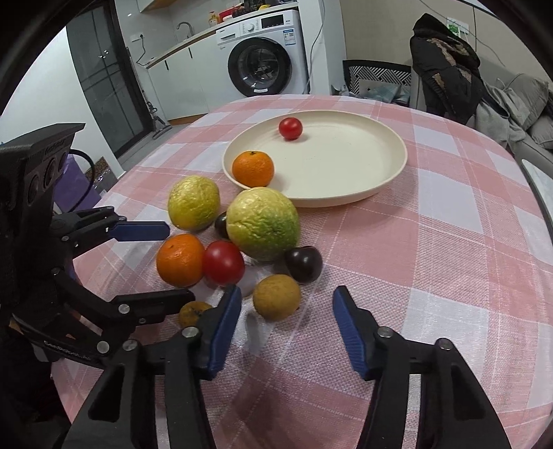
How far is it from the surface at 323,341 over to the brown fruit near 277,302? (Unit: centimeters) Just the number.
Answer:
3.8
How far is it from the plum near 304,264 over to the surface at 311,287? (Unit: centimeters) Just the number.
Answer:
2.1
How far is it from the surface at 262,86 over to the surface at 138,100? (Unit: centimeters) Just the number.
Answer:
156.5
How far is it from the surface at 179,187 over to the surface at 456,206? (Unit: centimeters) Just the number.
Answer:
25.5
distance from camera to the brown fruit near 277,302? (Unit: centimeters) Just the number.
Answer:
11.0
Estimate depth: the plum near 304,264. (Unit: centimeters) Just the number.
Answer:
12.5
